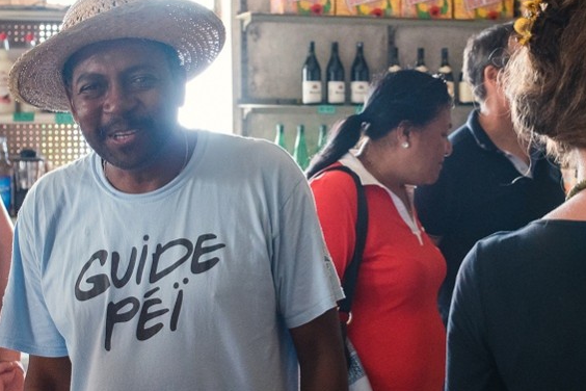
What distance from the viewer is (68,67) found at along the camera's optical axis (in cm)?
171

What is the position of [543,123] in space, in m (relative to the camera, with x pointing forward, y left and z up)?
(1.18, -0.32, 0.09)

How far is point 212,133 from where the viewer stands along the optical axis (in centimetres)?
172

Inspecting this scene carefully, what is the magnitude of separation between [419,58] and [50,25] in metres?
2.17

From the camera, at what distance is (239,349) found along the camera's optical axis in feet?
5.13

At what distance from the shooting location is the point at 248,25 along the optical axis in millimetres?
5566

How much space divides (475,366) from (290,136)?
15.1 feet

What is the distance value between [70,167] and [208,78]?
161 inches

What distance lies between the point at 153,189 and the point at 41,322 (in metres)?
0.32

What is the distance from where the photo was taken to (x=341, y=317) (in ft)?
7.71

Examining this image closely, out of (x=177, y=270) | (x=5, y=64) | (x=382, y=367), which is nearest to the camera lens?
(x=177, y=270)

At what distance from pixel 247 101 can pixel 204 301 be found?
4.11 metres

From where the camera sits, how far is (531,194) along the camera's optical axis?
265cm

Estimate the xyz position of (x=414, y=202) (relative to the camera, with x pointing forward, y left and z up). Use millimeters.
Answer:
(2750, -352, -20)

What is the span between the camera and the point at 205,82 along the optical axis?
5.78 metres

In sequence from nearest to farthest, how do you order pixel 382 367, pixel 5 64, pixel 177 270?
pixel 177 270 < pixel 382 367 < pixel 5 64

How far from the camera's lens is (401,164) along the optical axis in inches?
100.0

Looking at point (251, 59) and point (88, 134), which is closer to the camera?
point (88, 134)

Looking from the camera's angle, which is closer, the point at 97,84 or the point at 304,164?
the point at 97,84

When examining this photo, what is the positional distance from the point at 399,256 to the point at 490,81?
708 millimetres

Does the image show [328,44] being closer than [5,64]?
No

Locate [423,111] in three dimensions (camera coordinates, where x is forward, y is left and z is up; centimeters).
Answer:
(255, -35, 23)

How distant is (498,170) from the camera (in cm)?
266
